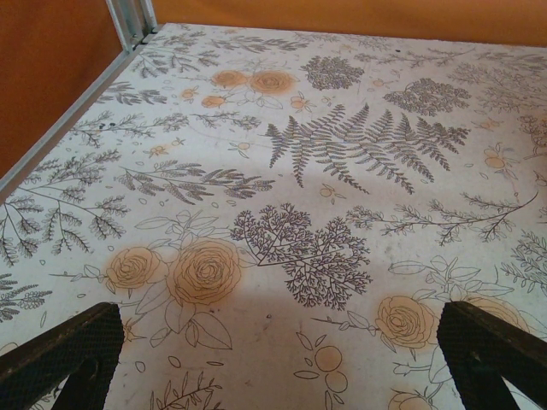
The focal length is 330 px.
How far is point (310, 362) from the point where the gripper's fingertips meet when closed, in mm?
70

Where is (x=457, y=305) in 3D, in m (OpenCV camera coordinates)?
(0.048, 0.026, 0.086)

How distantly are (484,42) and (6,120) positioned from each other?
0.507 meters

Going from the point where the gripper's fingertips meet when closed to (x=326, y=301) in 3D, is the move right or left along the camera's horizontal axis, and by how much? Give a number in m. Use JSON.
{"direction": "right", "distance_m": 0.025}

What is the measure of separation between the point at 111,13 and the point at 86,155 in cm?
25.9

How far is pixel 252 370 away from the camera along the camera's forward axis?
0.150 meters

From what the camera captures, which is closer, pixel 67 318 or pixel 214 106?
pixel 67 318

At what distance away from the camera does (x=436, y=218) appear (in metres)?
0.203

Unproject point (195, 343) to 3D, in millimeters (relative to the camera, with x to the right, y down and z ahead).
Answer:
(-37, 67, 158)

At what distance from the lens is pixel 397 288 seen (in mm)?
174

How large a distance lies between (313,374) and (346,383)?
0.59 inches

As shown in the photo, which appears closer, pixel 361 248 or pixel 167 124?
pixel 361 248

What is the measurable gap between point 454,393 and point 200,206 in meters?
0.164

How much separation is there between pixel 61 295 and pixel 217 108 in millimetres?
178

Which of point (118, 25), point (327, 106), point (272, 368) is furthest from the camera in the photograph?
point (118, 25)

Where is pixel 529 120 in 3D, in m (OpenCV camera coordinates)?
(0.204, -0.067, 0.264)

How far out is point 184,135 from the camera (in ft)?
0.846

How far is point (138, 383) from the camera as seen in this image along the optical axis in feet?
0.483

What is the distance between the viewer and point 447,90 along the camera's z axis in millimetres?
292

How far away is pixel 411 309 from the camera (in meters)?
0.167

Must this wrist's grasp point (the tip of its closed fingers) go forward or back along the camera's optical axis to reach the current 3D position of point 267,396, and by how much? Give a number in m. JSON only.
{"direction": "forward", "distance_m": 0.048}

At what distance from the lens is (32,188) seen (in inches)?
8.83

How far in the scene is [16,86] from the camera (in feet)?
0.967

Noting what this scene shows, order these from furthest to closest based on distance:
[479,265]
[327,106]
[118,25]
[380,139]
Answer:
[118,25] → [327,106] → [380,139] → [479,265]

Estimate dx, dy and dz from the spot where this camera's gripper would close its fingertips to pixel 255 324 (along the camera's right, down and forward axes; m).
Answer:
(-0.011, 0.026, 0.068)

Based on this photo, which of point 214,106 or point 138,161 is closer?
point 138,161

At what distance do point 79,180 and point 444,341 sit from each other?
0.233 meters
